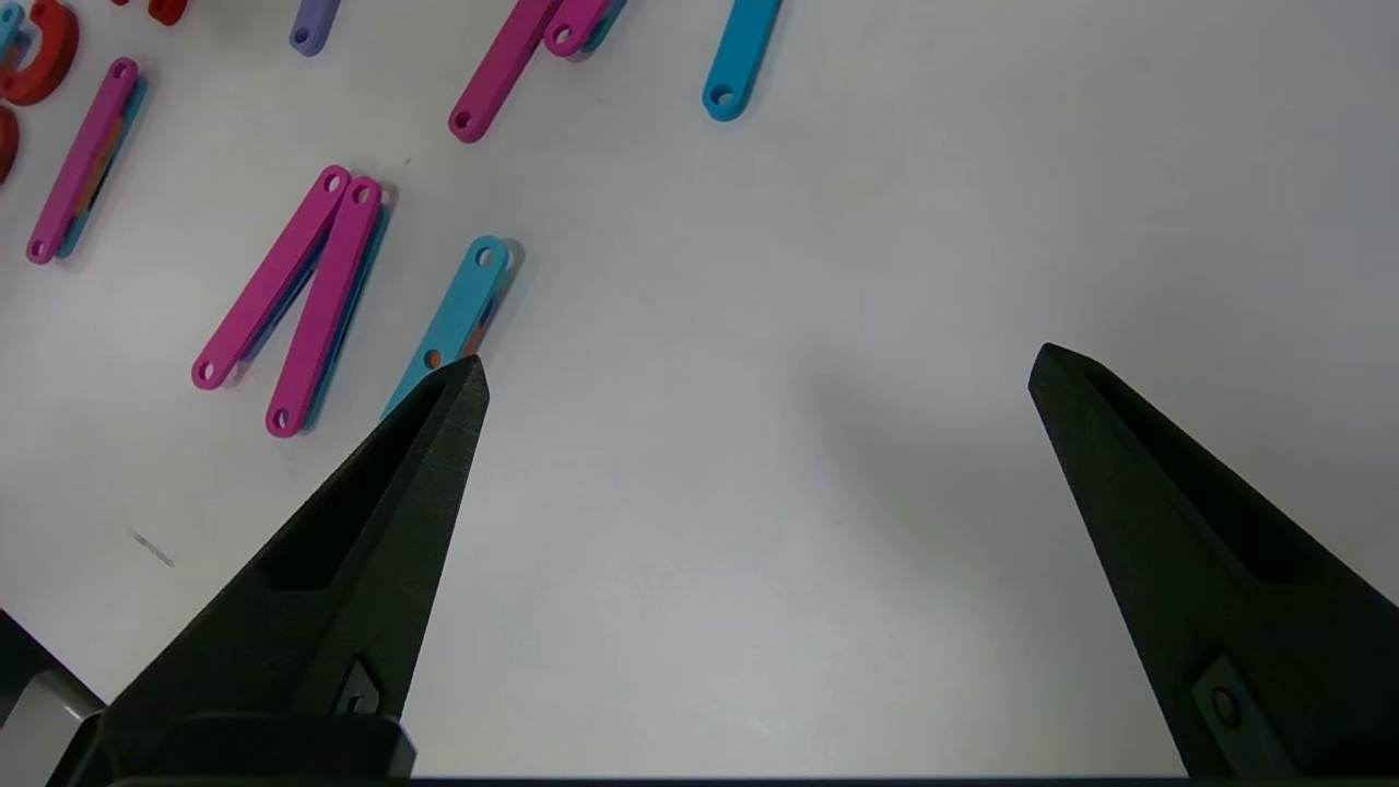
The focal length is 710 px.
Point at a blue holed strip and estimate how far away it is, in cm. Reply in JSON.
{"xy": [138, 91], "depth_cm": 41.9}
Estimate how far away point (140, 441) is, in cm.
37.0
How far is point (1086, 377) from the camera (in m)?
0.110
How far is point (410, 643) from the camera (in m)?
0.092
